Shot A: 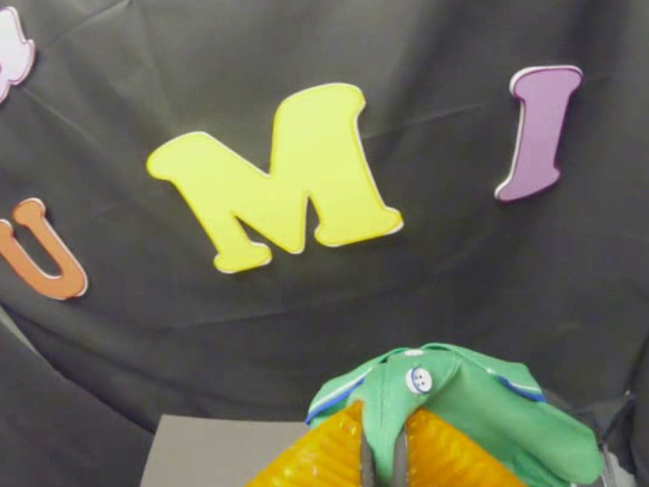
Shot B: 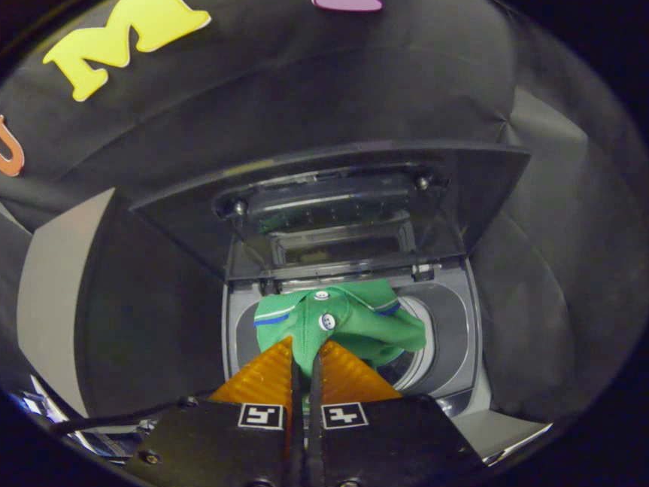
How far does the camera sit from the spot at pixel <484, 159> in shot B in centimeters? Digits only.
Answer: 14.9
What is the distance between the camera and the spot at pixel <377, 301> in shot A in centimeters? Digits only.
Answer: 79.6
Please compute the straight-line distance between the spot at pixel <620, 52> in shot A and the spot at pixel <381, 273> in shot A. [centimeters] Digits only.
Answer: 63.3
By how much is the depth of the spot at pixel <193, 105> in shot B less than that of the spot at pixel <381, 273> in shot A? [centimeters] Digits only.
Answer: 33.3
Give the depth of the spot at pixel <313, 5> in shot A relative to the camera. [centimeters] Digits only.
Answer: 40.2
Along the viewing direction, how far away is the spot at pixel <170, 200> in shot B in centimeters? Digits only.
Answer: 17.0
